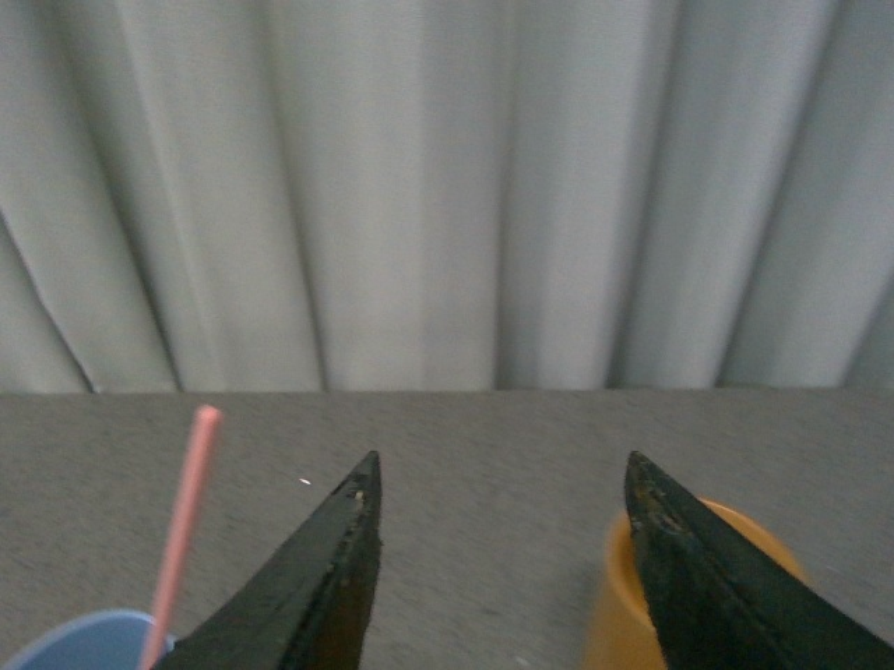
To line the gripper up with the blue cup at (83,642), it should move 16.8cm left and 16.5cm down.
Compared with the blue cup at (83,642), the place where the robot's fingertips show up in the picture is higher.
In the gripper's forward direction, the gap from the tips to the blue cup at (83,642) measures 6.6cm.
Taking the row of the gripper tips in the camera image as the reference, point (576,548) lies below it.
